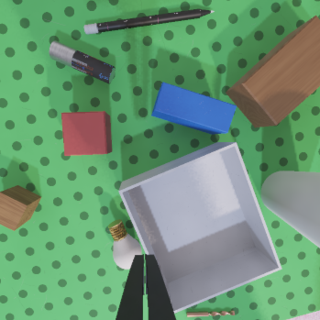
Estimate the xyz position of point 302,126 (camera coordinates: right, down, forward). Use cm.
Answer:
(16.5, -4.0, 24.1)

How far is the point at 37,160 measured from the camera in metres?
0.207

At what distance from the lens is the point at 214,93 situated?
0.225m

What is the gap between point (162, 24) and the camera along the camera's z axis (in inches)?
8.24

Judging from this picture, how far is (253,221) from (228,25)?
218 millimetres

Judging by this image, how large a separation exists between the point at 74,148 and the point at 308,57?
0.777ft

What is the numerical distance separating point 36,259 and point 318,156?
359mm

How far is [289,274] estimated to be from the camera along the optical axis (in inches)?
10.25

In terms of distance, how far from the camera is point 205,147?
0.229 meters

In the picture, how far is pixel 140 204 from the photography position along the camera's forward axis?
0.735ft

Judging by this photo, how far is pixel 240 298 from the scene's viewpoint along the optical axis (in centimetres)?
25.6

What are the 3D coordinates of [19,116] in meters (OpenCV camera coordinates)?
(-0.156, -0.048, 0.200)

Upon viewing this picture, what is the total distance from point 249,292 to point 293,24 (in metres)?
0.323

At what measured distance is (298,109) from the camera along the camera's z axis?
23.9cm
